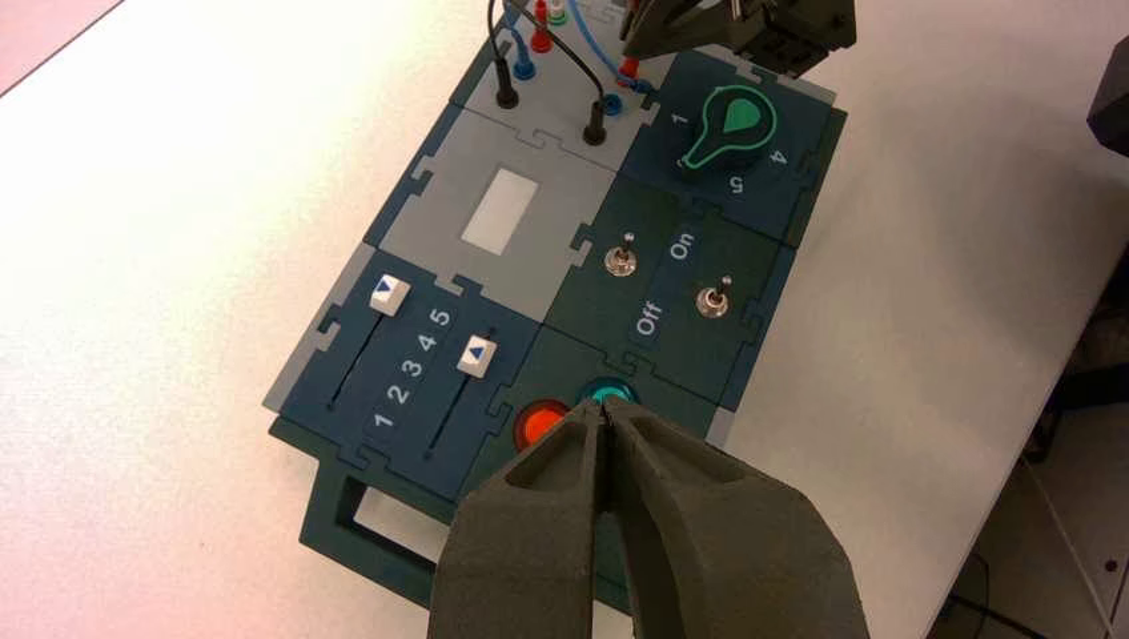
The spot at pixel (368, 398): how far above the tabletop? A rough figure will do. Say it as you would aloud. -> eighty-eight millimetres
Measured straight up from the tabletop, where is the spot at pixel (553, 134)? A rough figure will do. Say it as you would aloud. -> eighty-seven millimetres
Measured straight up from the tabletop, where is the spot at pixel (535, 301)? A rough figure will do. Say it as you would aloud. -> eighty-eight millimetres
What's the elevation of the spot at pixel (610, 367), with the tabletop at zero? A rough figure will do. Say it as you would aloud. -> eighty-eight millimetres
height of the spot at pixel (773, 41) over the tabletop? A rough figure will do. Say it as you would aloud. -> one hundred ninety-five millimetres
